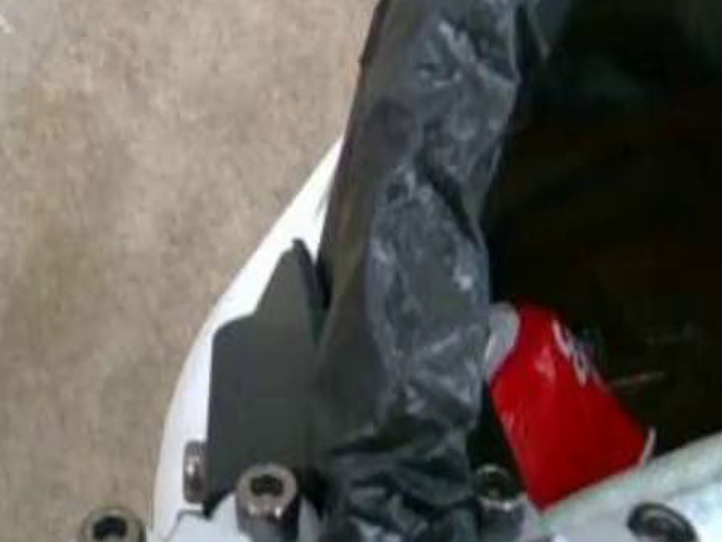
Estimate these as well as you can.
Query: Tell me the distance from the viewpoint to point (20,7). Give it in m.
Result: Approx. 0.60 m
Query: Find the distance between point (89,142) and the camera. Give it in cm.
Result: Approx. 58 cm
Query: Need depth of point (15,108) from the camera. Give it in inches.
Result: Approx. 22 in
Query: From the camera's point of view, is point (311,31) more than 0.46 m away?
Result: Yes
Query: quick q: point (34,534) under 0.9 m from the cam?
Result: Yes
